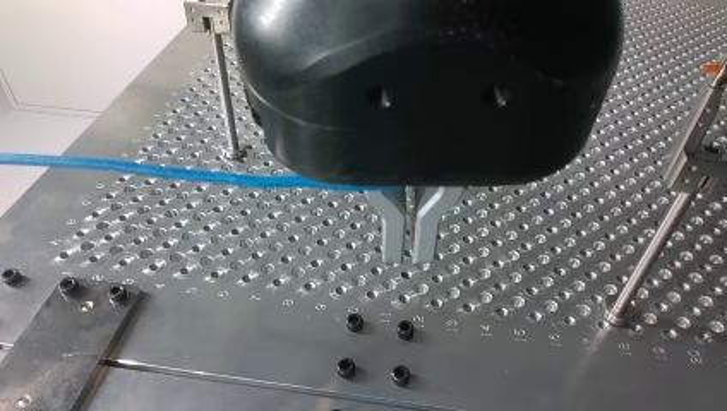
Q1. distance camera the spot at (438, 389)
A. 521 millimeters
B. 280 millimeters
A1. B

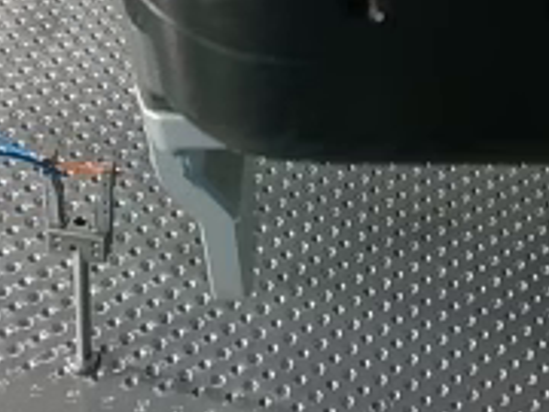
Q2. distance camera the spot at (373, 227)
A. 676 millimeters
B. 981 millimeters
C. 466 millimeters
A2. A

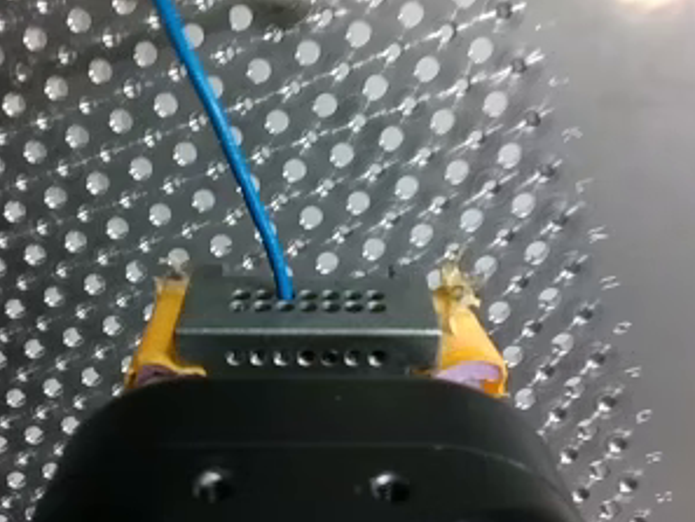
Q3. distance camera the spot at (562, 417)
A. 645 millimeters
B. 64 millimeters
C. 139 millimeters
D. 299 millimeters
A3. D

